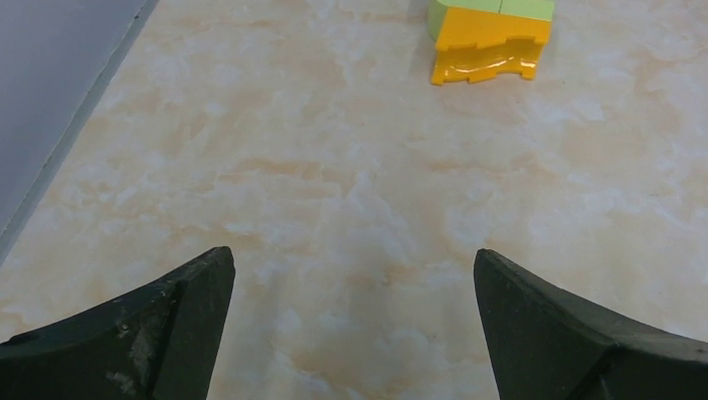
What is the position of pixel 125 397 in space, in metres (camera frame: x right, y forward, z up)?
(-0.043, 0.080, -0.037)

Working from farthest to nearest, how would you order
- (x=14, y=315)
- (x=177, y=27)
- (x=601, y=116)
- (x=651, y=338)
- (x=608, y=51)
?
(x=177, y=27), (x=608, y=51), (x=601, y=116), (x=14, y=315), (x=651, y=338)

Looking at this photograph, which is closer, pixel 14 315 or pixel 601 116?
pixel 14 315

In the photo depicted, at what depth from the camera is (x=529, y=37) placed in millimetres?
263

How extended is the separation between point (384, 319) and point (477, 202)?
84 millimetres

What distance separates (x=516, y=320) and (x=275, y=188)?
0.583ft

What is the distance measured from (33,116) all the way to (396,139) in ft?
0.853

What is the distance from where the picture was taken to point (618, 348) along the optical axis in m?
0.069

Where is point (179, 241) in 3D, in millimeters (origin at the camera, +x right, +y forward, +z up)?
(-100, 247, -24)

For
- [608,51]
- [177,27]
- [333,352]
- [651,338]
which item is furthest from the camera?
[177,27]

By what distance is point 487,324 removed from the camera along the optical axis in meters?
0.134

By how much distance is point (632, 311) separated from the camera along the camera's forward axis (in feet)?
0.689

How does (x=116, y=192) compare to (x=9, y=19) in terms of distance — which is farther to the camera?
(x=9, y=19)

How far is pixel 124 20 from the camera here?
35.8 centimetres

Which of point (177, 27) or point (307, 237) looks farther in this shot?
point (177, 27)

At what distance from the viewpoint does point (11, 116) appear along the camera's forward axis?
0.975 ft

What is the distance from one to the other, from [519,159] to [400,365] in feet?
0.449

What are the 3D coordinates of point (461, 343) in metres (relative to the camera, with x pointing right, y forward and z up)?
(0.052, 0.209, -0.069)

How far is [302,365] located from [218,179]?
4.84 inches

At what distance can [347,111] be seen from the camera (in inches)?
11.17

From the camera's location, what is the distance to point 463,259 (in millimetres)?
229

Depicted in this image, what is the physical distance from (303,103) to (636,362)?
0.255 meters

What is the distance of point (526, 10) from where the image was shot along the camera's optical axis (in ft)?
0.887
